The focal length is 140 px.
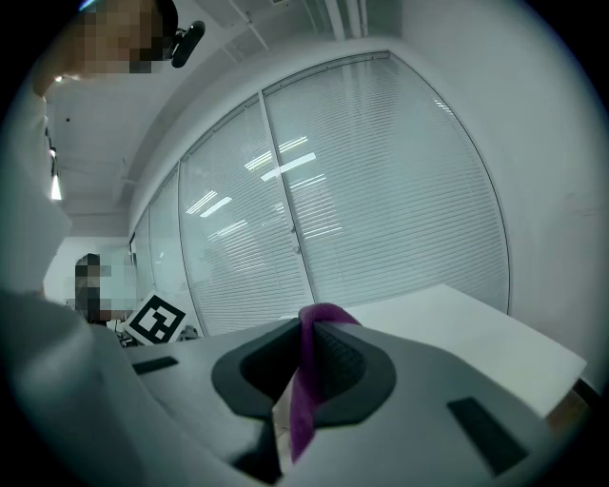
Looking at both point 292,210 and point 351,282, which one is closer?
point 351,282

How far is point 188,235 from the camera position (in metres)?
1.02

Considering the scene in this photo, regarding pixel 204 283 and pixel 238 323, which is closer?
pixel 238 323

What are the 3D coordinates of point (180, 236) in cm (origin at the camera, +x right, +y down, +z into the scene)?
(-112.3, -7.3, 106.1)

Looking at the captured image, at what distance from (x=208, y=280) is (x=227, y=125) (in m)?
1.25

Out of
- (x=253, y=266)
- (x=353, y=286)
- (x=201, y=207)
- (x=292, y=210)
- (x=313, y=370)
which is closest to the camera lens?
(x=313, y=370)

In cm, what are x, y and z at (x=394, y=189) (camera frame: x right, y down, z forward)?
(40.1, -24.4, 55.6)

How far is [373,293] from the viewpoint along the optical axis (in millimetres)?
602

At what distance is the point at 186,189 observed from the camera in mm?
1054

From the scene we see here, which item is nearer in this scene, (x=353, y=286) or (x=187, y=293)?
(x=353, y=286)

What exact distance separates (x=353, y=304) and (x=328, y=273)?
193 mm

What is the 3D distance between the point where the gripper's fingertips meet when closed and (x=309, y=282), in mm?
602

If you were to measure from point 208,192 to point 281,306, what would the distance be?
0.96 metres

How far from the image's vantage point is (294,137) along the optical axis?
27.78 inches

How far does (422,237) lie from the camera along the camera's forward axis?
52.4 centimetres

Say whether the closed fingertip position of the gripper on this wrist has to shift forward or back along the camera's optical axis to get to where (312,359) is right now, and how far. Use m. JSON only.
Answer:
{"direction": "back", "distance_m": 0.018}

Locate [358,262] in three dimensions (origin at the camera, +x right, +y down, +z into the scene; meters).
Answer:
(0.243, 0.084, 0.623)

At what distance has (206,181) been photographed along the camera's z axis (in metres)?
0.95

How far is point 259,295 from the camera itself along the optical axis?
2.585ft

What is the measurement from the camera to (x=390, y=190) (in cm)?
56.2

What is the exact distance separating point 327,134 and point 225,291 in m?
1.15

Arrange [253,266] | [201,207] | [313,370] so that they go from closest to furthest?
[313,370] < [253,266] < [201,207]

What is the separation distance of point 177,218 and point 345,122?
1.53 metres

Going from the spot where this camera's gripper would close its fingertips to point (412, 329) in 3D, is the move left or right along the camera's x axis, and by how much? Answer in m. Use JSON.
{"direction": "right", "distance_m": 0.324}

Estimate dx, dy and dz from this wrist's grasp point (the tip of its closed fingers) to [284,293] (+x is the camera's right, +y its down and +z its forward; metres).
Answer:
(-0.101, 0.208, 0.629)

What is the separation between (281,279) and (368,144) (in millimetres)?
815

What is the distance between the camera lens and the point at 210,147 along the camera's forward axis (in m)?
0.95
